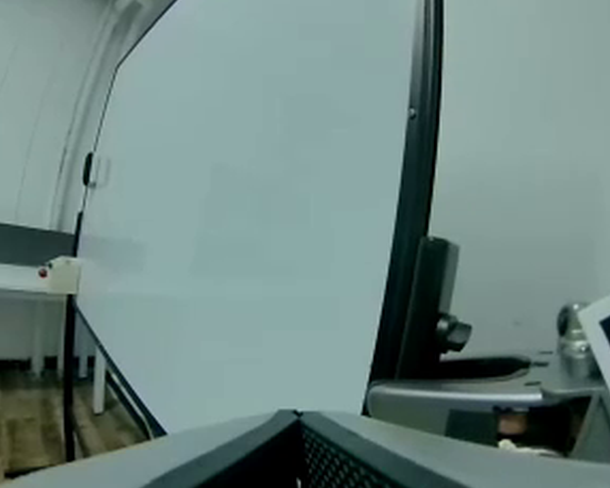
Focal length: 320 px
What depth does the camera see the spot at (568, 148) at? Measure in centimetres. Digits only.
54.2

From this vantage point, how far off is the spot at (18, 180)? Measure in centimetres. Digits only.
168.5

The whiteboard at (254, 207) is how far from the camera? Measure in centimetres. Digits only.
34.4

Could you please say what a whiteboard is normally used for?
Writing and drawing with erasable markers.

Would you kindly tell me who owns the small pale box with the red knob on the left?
I'm sorry, but I can't tell who owns it from the photo.

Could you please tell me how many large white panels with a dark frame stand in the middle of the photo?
Just one.

